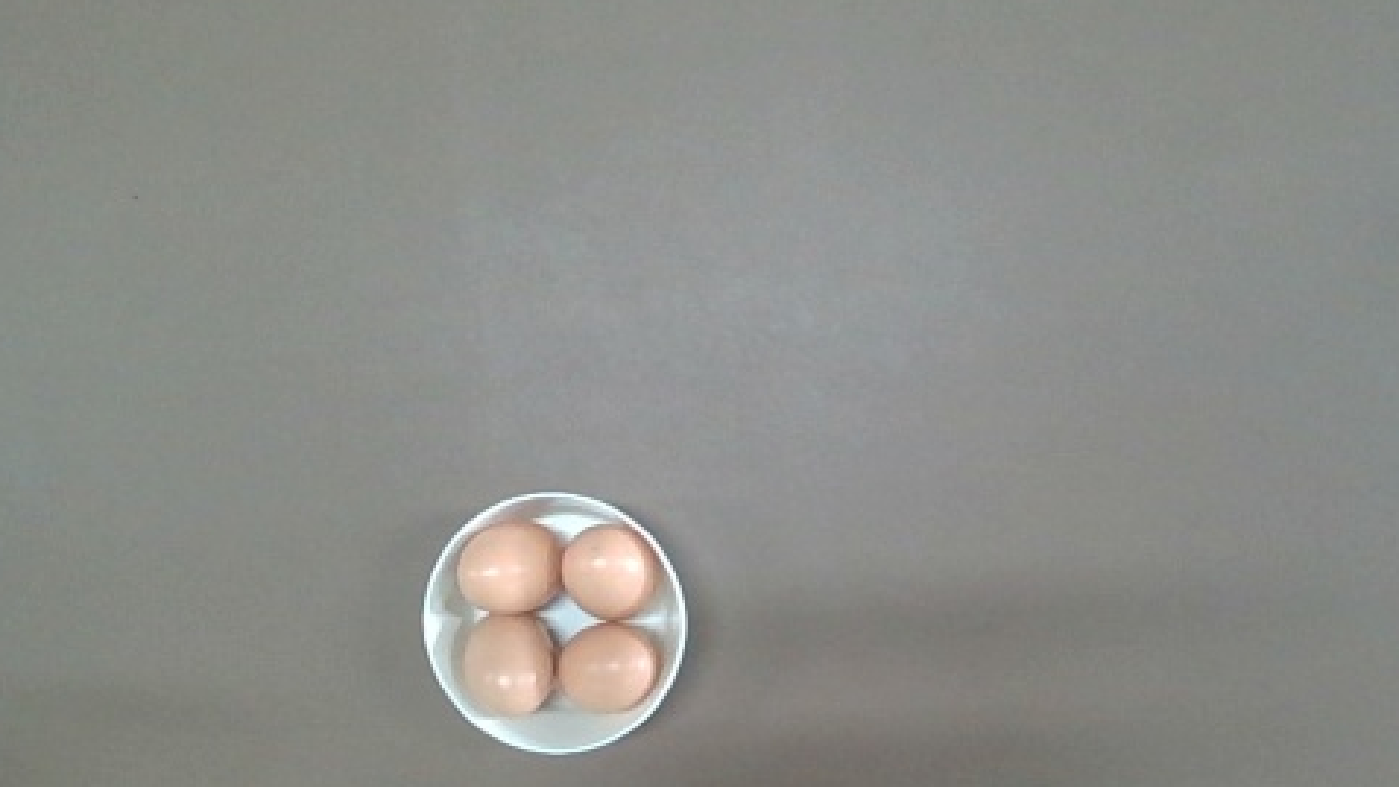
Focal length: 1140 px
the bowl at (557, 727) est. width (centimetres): 12.0
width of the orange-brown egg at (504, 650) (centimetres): 4.1
